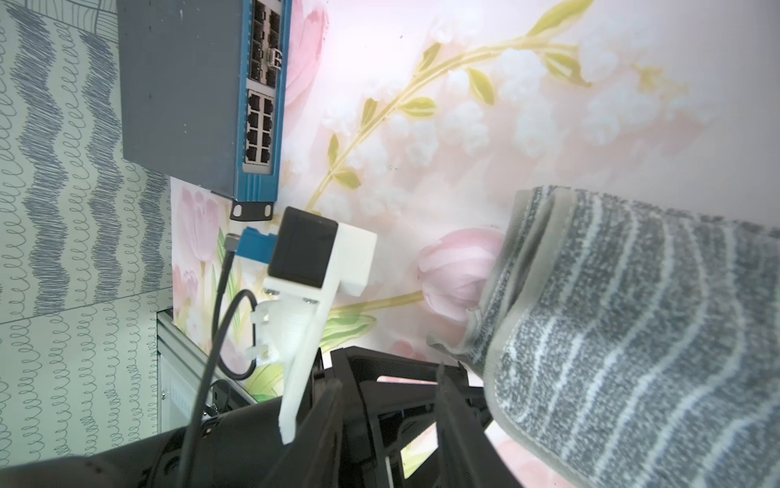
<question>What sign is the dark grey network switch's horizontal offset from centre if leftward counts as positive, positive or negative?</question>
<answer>positive</answer>
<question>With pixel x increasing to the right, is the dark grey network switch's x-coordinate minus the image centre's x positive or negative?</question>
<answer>negative</answer>
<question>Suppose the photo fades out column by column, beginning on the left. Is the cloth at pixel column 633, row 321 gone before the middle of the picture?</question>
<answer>no</answer>
